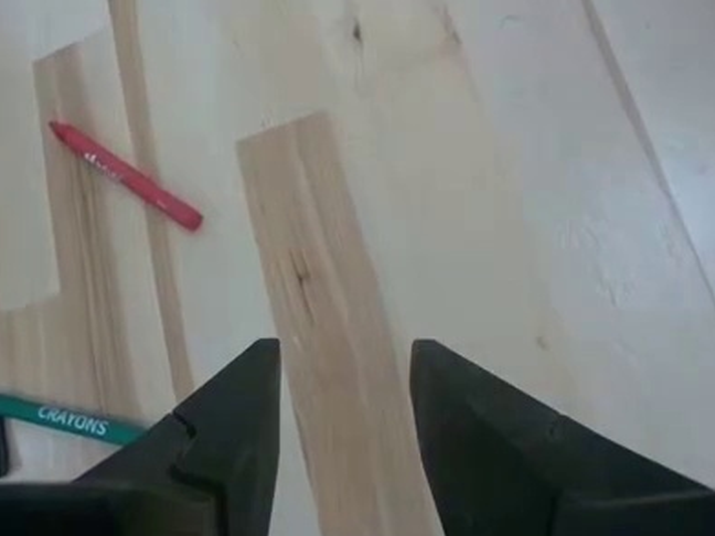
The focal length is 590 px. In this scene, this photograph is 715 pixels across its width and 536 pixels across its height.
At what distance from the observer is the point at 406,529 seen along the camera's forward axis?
191mm

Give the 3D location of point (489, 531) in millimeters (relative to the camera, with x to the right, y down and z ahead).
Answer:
(16, 33, 77)

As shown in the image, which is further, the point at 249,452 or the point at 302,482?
the point at 302,482

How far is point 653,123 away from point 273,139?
12.7 cm

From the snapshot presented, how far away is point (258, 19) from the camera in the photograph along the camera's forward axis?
233mm

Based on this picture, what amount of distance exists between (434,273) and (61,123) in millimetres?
173

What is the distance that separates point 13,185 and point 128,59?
0.248ft

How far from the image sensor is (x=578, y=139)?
0.657 ft

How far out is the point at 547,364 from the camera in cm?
19.1

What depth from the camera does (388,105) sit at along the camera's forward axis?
216mm

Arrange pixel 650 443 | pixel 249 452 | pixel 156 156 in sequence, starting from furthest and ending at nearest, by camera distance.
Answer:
pixel 156 156 > pixel 650 443 > pixel 249 452

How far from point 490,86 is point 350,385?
0.113 metres

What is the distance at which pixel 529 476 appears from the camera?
67mm

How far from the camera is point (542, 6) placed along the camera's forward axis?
0.210 m

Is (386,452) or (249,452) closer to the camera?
(249,452)

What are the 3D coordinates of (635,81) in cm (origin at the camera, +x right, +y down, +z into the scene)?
(8.8, -6.0, 20.0)

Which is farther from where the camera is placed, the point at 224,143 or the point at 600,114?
the point at 224,143

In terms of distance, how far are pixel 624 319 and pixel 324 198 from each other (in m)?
0.104

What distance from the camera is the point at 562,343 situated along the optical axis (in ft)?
0.628

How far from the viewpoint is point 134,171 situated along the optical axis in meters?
0.229

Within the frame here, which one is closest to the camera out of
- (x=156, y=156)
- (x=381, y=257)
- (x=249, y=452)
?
(x=249, y=452)

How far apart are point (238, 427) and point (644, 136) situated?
0.174 metres

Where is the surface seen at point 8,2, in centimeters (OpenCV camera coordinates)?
(-16.7, -12.7, 26.4)
